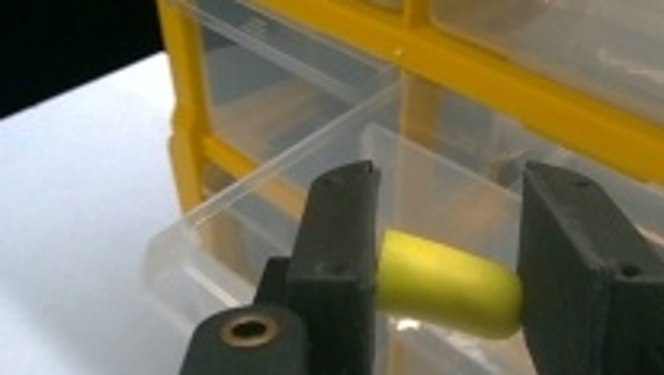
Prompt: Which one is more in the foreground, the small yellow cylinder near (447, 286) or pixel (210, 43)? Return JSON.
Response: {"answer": "small yellow cylinder near (447, 286)"}

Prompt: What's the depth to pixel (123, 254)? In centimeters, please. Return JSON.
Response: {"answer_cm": 44.6}

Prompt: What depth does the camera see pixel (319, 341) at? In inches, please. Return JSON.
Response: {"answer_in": 3.0}

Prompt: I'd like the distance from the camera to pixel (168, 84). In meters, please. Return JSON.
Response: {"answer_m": 0.606}

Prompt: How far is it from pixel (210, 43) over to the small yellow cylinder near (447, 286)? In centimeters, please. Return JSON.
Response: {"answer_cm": 22.6}

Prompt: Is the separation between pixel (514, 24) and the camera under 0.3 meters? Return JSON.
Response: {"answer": true}

